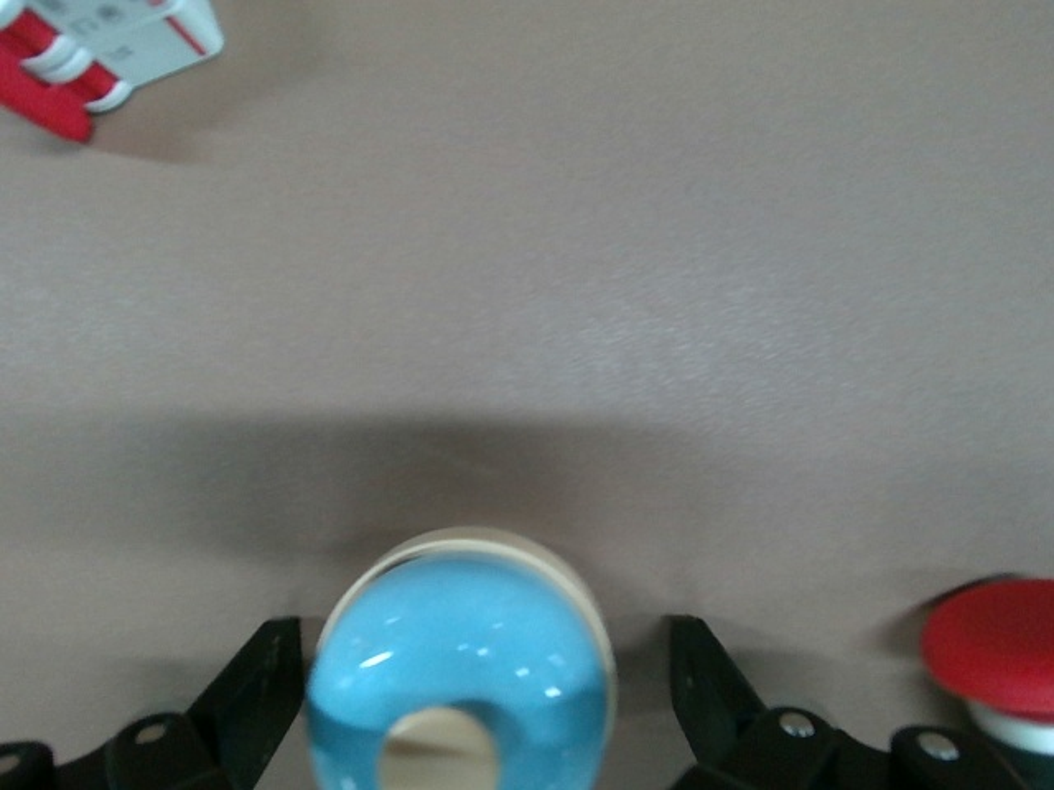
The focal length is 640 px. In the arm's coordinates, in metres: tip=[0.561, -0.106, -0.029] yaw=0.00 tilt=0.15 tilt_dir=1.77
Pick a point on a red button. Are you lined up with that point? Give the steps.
Red button: pixel (998, 650)
Where the gripper would land: (488, 629)
Error right in the image ≈ 0.099 m
Error up in the image ≈ 0.009 m (measured in the arm's xy plane; from this camera angle, the point appears below the landing spot)
Image right, in the arm's axes = (cos(yaw), sin(yaw)) = (cos(0.00), sin(0.00)) = (1.000, 0.000)
Image up, in the arm's axes = (-sin(yaw), cos(yaw)) = (0.000, 1.000)
Move = error right · image right + error up · image up = 0.099 · (1.000, 0.000) + 0.009 · (0.000, 1.000) = (0.099, 0.009) m
Target = tip + move = (0.561, -0.106) + (0.099, 0.009) = (0.660, -0.097) m
Length of the move = √(0.099² + 0.009²) = 0.099 m
Lined up (within 0.02 m)? 0.099 ≥ 0.02, so no
